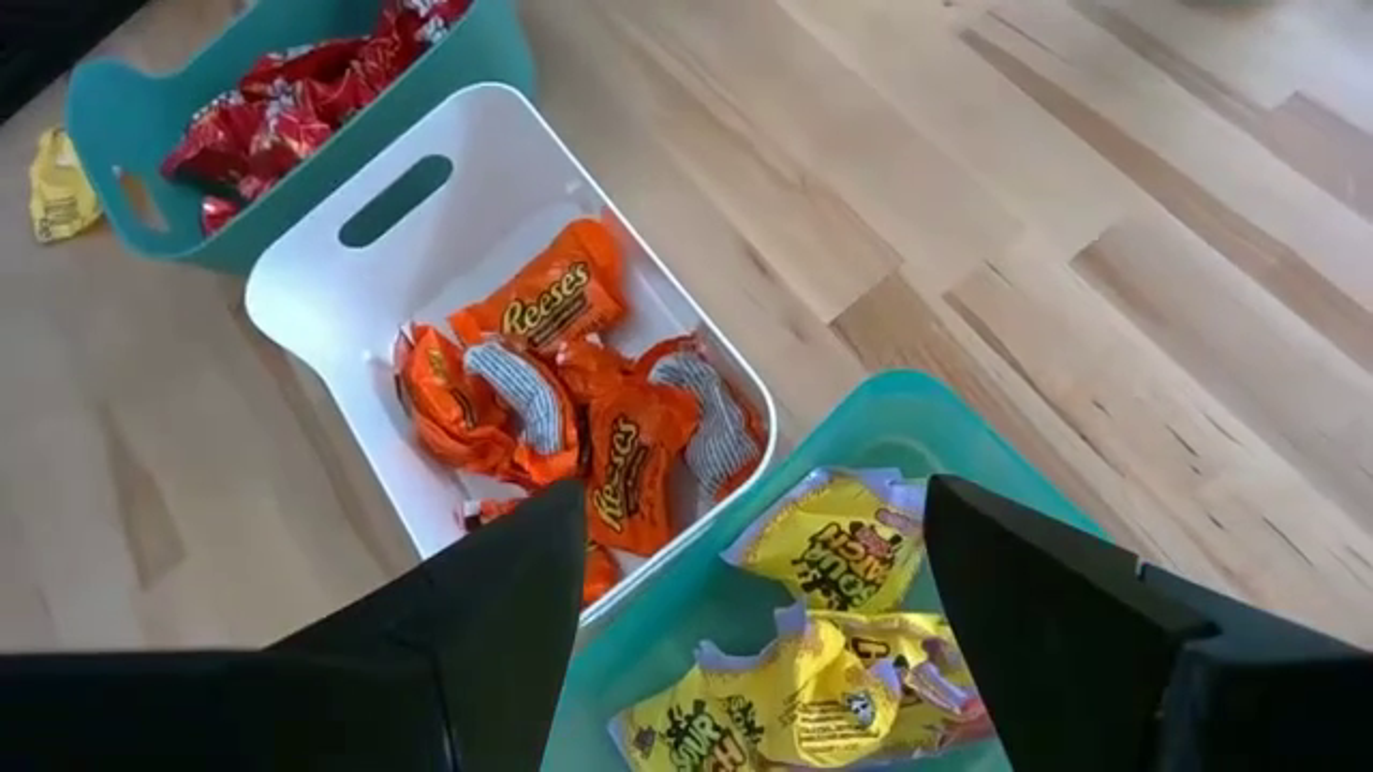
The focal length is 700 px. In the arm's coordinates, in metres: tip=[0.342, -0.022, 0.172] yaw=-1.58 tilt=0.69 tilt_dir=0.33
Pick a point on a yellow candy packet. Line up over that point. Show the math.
Yellow candy packet: pixel (837, 539)
Going straight down, the gripper lands at: (841, 550)
Offset right in the image ≈ -0.001 m
Offset up in the image ≈ 0.004 m
Image right, in the arm's axes = (cos(yaw), sin(yaw)) = (cos(-1.58), sin(-1.58)) = (-0.009, -1.000)
Image up, in the arm's axes = (-sin(yaw), cos(yaw)) = (1.000, -0.009)
Move = offset right × image right + offset up × image up = -0.001 × (-0.009, -1.000) + 0.004 × (1.000, -0.009) = (0.004, 0.001) m
Goal = tip + move = (0.342, -0.022) + (0.004, 0.001) = (0.346, -0.021) m
Distance to move = √(0.004² + 0.001²) = 0.004 m
Lined up before moving (within 0.02 m)? 0.004 < 0.02, so yes
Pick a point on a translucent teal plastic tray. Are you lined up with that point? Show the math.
Translucent teal plastic tray: pixel (904, 425)
Going straight down, the gripper lands at: (841, 550)
Offset right in the image ≈ 0.025 m
Offset up in the image ≈ 0.046 m
Image right, in the arm's axes = (cos(yaw), sin(yaw)) = (cos(-1.58), sin(-1.58)) = (-0.009, -1.000)
Image up, in the arm's axes = (-sin(yaw), cos(yaw)) = (1.000, -0.009)
Move = offset right × image right + offset up × image up = 0.025 × (-0.009, -1.000) + 0.046 × (1.000, -0.009) = (0.046, -0.025) m
Goal = tip + move = (0.342, -0.022) + (0.046, -0.025) = (0.388, -0.047) m
Distance to move = √(0.046² + (-0.025)²) = 0.052 m
Lined up (within 0.02 m)? 0.052 ≥ 0.02, so no
